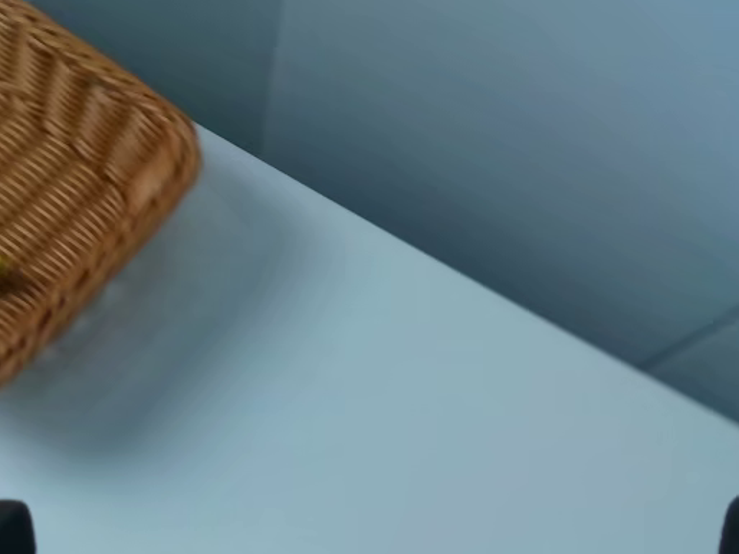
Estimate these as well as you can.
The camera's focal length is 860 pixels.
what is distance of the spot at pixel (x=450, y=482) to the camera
20 in
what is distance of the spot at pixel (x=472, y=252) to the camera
26 in
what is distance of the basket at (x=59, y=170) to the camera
20 in
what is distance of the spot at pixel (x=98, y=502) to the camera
18 in
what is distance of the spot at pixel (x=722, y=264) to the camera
21 in
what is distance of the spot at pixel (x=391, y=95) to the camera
22 in
